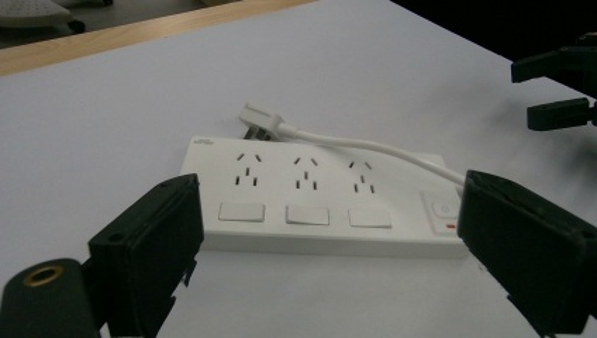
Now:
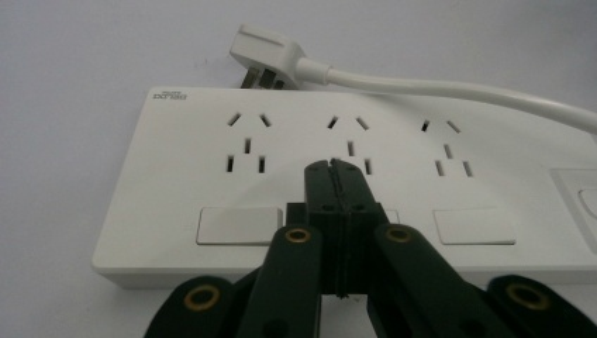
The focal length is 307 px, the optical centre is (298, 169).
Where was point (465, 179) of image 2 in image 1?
[369, 194]
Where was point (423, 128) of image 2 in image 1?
[350, 166]
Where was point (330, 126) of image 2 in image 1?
[295, 162]
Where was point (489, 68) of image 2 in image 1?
[406, 131]
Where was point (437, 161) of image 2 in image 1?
[355, 184]
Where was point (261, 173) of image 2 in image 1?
[254, 186]
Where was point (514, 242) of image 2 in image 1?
[391, 227]
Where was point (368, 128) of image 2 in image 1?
[317, 165]
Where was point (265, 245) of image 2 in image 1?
[257, 222]
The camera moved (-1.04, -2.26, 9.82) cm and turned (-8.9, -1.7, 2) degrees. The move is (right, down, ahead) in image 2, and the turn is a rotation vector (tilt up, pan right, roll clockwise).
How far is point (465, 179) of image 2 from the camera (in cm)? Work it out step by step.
Same point in image 1: (369, 194)
Lens distortion: small
Corrected for the turn = (369, 194) rotated by (8.9, 1.7, -2) degrees = (379, 144)
Shift in x = 379 - 465 = -86 px
Pixels from centre = 379 - 298 = 81 px
Depth = (focal length * move right - pixels from centre * move ahead) / shift = (307 * (-1.04) - 81 * 9.82) / (-86) = (-319.28 - 795.42) / (-86) = -1114.7 / (-86) = 13.0 cm
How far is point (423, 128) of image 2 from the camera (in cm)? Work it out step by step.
Same point in image 1: (350, 166)
Lens distortion: small
Corrected for the turn = (350, 166) rotated by (8.9, 1.7, -2) degrees = (359, 116)
Shift in x = 359 - 423 = -64 px
Pixels from centre = 359 - 298 = 61 px
Depth = (focal length * move right - pixels from centre * move ahead) / shift = (307 * (-1.04) - 61 * 9.82) / (-64) = (-319.28 - 599.02) / (-64) = -918.3 / (-64) = 14.3 cm
